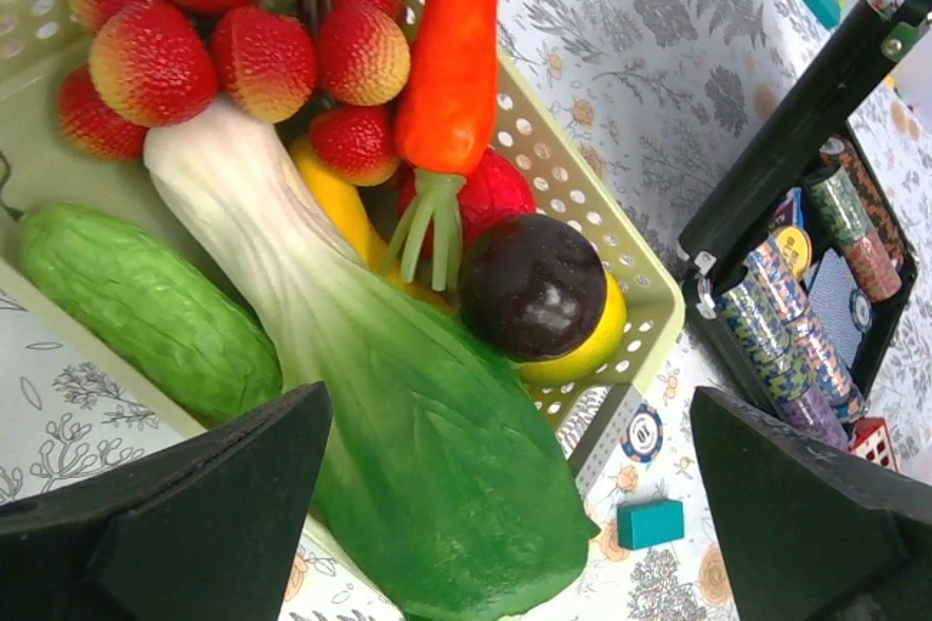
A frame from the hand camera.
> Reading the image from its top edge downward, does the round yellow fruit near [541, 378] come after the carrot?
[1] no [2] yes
2
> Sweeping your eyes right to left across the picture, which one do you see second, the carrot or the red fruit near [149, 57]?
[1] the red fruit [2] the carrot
1
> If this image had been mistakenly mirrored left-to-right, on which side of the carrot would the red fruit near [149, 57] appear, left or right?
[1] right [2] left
1
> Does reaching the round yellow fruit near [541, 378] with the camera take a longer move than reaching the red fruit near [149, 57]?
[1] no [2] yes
2
